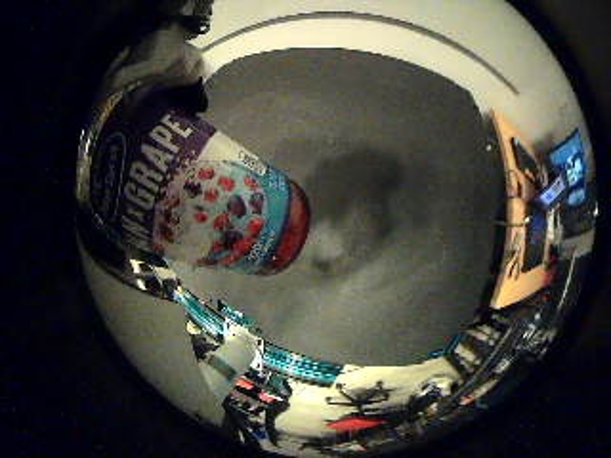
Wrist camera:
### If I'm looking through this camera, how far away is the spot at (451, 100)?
About 32.5 centimetres.

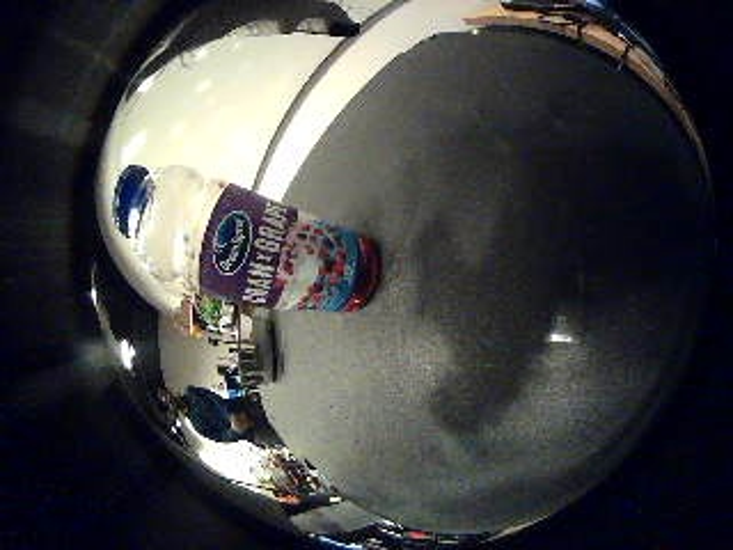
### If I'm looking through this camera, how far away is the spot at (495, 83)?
About 11.3 centimetres.

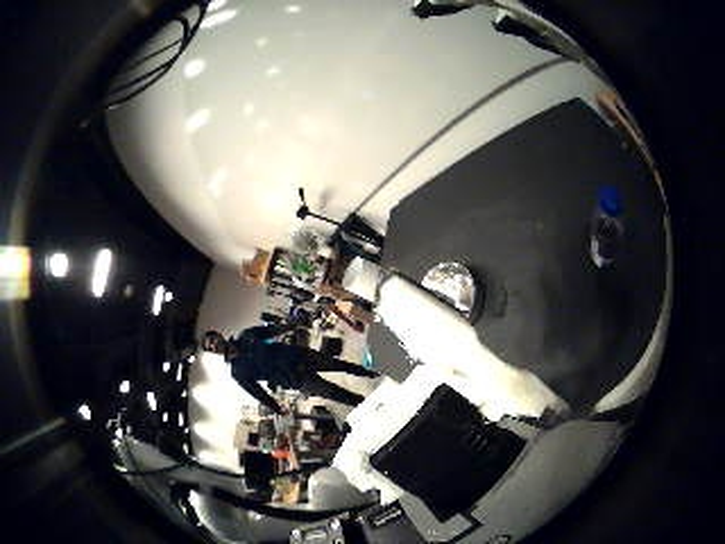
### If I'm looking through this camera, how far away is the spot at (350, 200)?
About 110.3 centimetres.

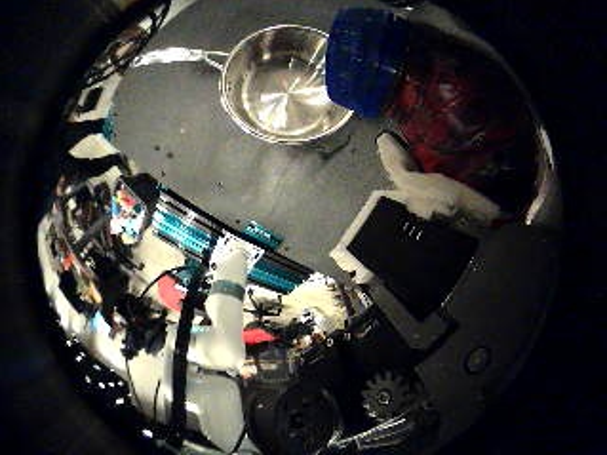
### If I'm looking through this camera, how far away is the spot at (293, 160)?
About 25.6 centimetres.

